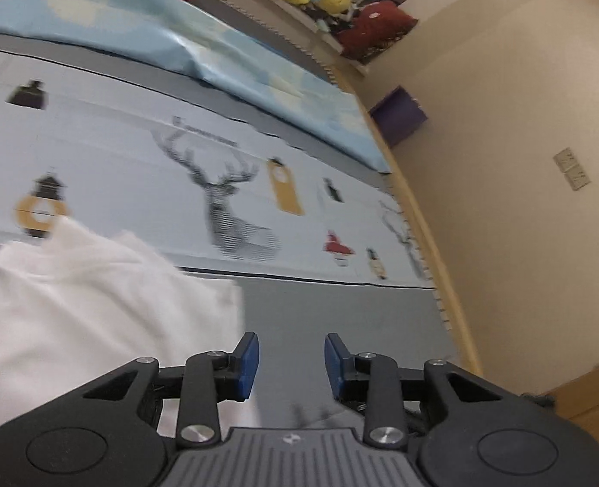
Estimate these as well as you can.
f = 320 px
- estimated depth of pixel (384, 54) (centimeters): 129.0
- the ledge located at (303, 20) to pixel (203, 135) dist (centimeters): 99.8
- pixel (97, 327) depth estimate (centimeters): 18.1
